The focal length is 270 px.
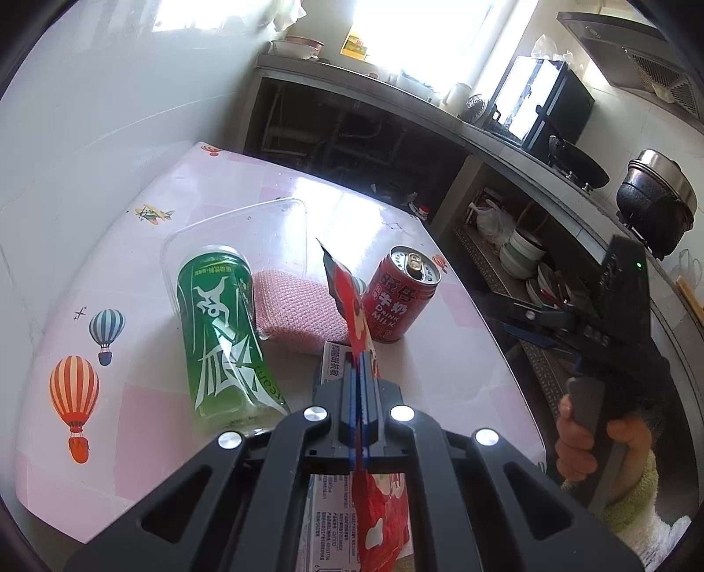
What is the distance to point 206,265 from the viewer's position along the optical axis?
0.610 feet

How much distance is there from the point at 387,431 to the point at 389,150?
1528 millimetres

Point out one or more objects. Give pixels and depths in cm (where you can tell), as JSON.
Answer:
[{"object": "green can", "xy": [220, 335], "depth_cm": 15.7}, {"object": "white printed packet", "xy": [332, 359], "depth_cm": 19.8}, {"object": "pink sponge", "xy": [295, 308], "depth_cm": 20.8}, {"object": "clear plastic box", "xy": [282, 211]}, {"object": "red snack wrapper", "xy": [352, 304]}, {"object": "red milk can", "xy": [398, 295], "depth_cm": 25.3}]

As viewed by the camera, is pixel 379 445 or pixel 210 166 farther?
pixel 210 166

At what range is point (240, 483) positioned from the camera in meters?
0.06

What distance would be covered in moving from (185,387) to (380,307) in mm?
196

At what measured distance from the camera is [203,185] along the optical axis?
387 millimetres

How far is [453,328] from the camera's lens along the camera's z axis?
35.3 cm

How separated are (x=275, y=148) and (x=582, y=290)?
1.71 meters

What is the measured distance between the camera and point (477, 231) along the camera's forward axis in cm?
105.9

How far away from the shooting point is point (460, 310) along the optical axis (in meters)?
0.39

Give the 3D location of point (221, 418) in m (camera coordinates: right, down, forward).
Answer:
(-0.071, 0.067, 0.123)

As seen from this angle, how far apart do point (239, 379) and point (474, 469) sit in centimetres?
12.9

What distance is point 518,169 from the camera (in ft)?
2.18

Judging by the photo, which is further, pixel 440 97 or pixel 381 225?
pixel 440 97

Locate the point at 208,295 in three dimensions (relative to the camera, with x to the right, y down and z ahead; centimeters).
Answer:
(-10.2, 0.0, 17.3)

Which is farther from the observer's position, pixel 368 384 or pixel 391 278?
pixel 391 278

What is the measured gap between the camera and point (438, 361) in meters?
0.30
